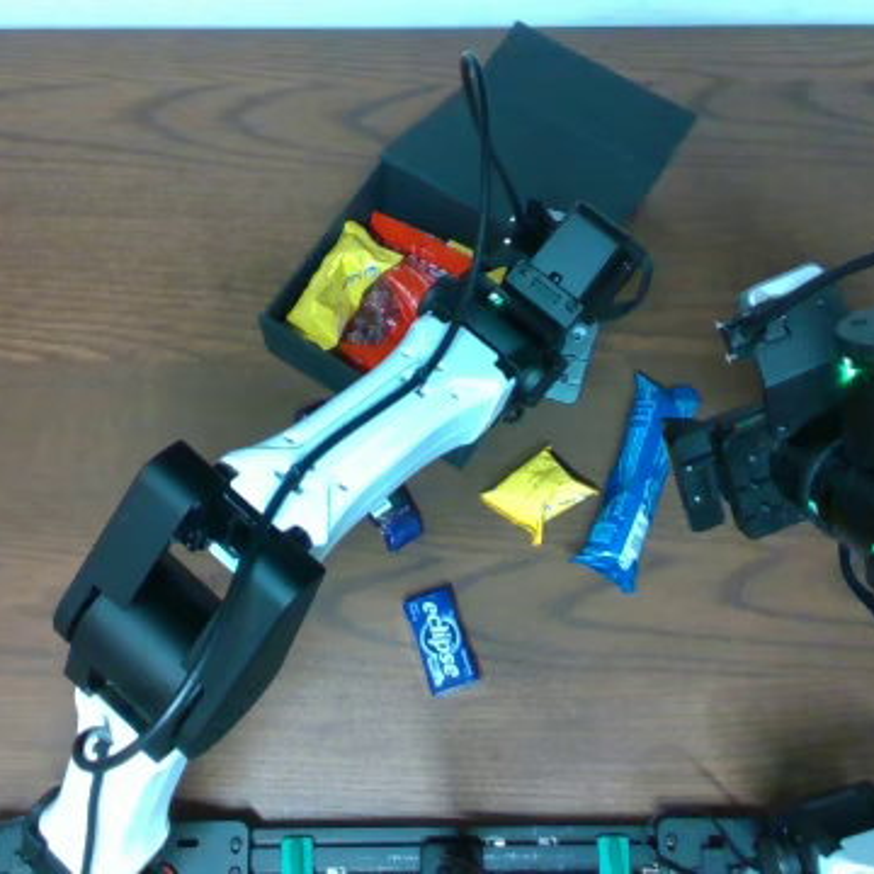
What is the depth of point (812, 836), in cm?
68.0
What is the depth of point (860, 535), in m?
0.51
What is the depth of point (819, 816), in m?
0.70
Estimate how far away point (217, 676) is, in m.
0.48
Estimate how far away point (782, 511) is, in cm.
59.7
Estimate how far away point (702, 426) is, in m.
0.59
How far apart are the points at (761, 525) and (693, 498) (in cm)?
3.8
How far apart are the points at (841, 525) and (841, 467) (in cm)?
2.9
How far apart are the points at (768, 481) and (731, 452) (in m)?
0.03
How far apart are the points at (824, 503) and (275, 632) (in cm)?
27.3
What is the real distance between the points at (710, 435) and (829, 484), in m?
0.08
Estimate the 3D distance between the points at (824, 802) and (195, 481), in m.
0.47
